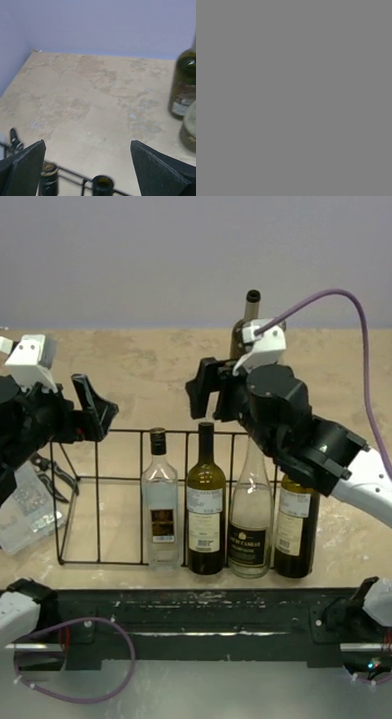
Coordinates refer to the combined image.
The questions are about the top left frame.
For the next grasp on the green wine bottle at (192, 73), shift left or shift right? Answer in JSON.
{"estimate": "right"}
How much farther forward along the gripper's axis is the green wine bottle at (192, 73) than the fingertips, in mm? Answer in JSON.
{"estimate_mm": 199}
